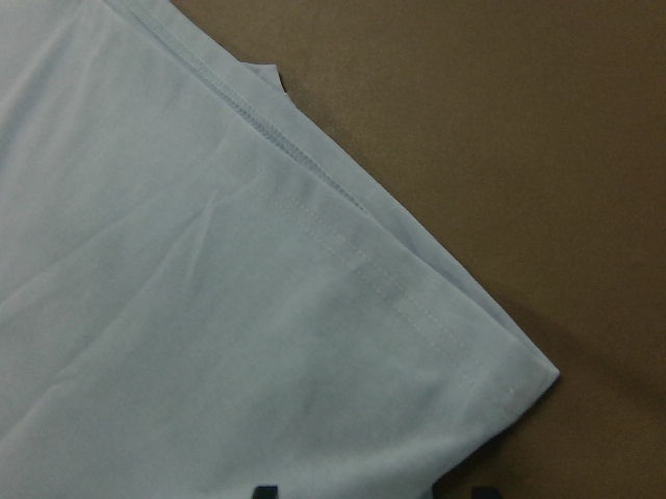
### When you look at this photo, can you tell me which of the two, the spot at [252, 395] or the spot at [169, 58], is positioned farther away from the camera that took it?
the spot at [169, 58]

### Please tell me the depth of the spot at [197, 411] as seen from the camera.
roughly 19.2 cm

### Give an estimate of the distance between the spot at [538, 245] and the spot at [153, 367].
roughly 16.1 cm

